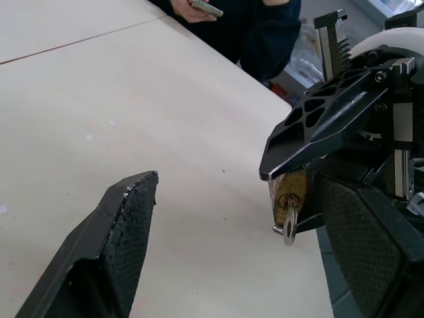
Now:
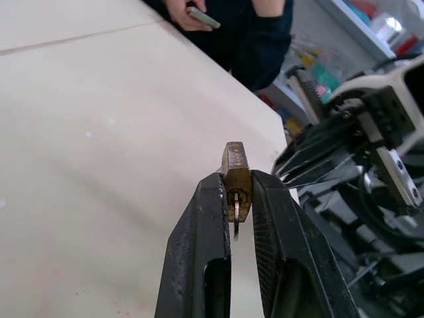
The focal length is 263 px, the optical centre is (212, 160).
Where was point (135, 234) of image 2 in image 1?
hidden
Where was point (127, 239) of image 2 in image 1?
hidden
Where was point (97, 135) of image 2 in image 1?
[95, 138]
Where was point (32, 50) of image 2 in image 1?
[31, 58]
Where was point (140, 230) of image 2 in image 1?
hidden
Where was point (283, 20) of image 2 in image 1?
[291, 5]
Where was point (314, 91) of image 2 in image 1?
moved
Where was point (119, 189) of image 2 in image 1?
hidden
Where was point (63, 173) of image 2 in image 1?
[61, 178]
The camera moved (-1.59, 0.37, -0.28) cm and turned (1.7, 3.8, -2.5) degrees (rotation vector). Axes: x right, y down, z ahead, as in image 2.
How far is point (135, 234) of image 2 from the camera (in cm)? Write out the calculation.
Match in image 1: hidden, so can't triangulate
Depth ≈ 17.6 cm
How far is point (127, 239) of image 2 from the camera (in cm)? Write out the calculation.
Match in image 1: hidden, so can't triangulate
Depth ≈ 17.0 cm
